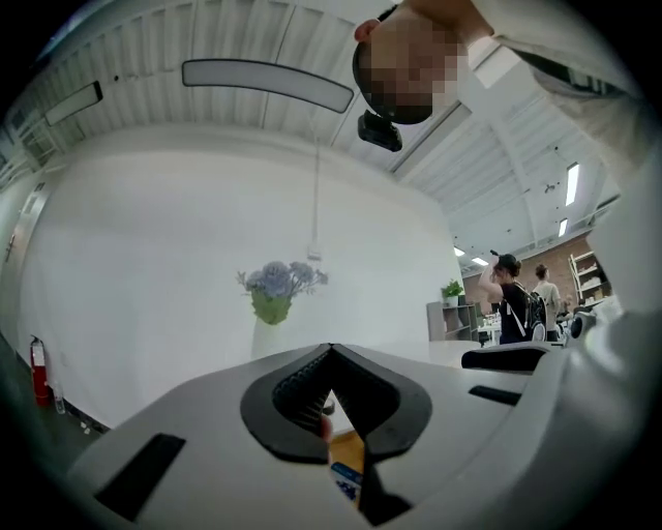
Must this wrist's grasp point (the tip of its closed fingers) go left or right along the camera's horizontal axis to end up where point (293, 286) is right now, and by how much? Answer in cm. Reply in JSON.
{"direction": "left", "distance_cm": 8.6}

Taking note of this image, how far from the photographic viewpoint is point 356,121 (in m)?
1.155

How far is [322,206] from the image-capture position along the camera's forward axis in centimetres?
110.1

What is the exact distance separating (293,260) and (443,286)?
1.532 meters

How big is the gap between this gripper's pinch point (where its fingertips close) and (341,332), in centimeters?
85.5

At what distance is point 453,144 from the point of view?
3.983 feet

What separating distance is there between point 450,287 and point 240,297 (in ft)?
5.878

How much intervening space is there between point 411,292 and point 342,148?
1604mm

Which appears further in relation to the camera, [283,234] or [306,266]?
[283,234]

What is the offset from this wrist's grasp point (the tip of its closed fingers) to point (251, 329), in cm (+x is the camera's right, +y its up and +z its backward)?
(-41.1, -27.0, -60.2)

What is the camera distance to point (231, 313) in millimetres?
692

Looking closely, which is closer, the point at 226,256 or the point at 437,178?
the point at 226,256

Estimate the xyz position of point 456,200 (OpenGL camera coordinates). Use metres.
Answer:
(2.070, 1.087, -2.065)

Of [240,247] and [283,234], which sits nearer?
[240,247]

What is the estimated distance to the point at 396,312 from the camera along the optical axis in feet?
3.589

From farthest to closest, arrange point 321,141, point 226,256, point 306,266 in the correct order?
point 321,141, point 226,256, point 306,266

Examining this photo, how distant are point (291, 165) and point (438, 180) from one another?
1.956 m

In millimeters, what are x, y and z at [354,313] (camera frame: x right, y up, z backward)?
(145, -299, -958)

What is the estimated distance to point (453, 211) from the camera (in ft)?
7.693

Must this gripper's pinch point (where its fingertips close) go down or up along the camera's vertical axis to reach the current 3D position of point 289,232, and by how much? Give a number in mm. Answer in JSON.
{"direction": "up", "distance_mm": 263}

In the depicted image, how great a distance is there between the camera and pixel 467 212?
91.18 inches

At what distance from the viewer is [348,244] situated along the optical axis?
1091 millimetres

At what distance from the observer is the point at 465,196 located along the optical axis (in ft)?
6.359

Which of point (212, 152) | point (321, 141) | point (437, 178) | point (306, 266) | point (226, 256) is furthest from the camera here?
point (437, 178)

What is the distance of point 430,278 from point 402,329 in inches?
25.13

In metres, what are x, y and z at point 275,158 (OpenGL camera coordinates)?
(-0.446, 0.859, -1.071)

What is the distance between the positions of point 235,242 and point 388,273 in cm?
106.5
